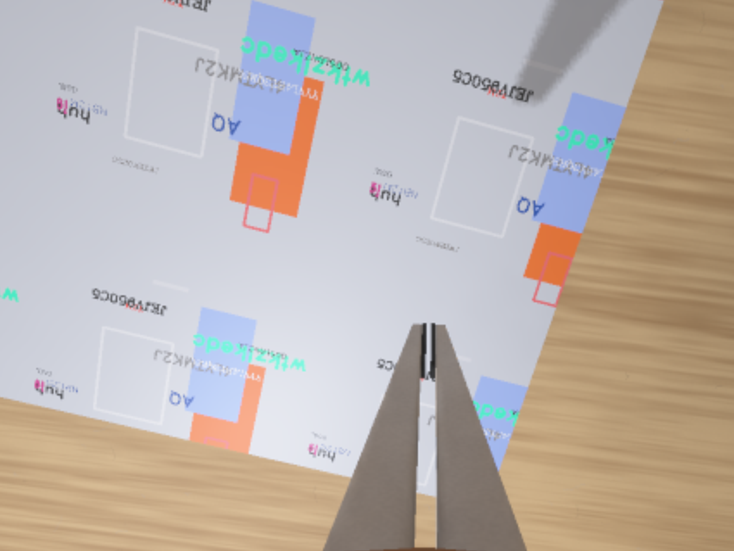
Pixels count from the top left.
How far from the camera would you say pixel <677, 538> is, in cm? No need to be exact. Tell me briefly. Measured from the camera, pixel <677, 538> is 26 cm away.
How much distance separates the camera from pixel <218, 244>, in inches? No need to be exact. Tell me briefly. The distance between the lens and pixel <218, 244> is 10 in.
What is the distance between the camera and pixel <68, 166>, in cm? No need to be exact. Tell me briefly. The distance between the lens and pixel <68, 166> is 24 cm.
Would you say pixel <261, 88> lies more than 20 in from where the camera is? no
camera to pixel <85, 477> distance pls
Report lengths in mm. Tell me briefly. From the viewpoint of this photo, pixel <85, 477> is 280 mm away.
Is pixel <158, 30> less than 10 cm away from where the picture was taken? no
